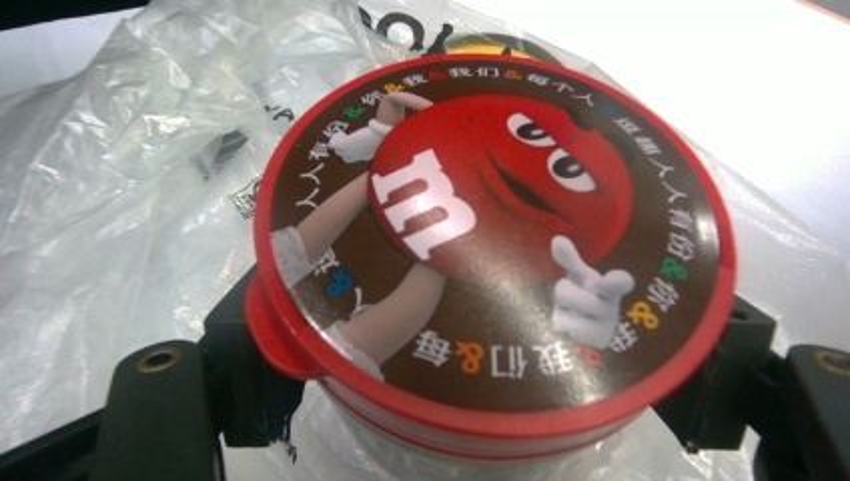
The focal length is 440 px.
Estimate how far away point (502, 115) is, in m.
0.080
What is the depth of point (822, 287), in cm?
17.1
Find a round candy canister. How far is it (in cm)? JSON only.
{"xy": [494, 285], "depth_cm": 6.2}
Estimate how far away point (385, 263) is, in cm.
6.3
